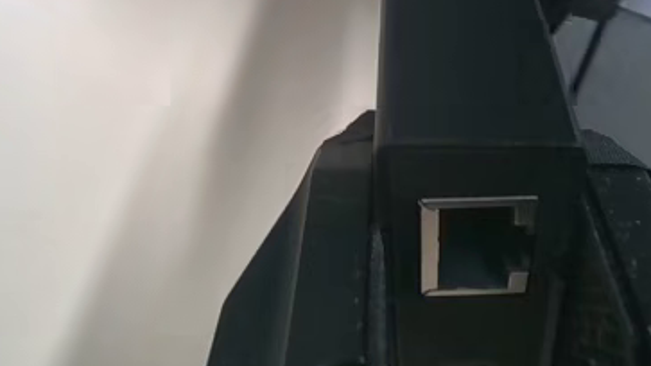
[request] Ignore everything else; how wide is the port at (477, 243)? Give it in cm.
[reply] 1.1cm
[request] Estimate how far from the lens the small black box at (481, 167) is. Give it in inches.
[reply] 2.7in
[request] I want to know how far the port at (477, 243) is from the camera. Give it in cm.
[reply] 7.3cm
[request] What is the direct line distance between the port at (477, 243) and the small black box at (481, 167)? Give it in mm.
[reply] 10mm
